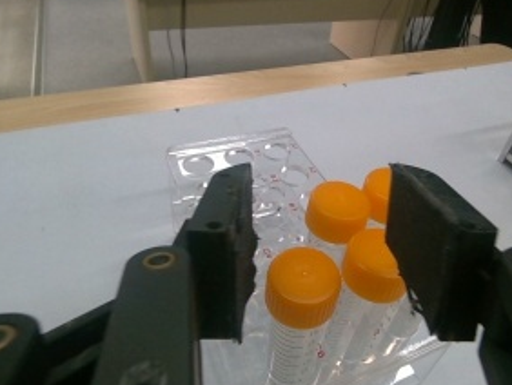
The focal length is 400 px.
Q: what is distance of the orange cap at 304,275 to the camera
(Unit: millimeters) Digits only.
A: 108
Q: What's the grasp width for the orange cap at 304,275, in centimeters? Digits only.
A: 2.0
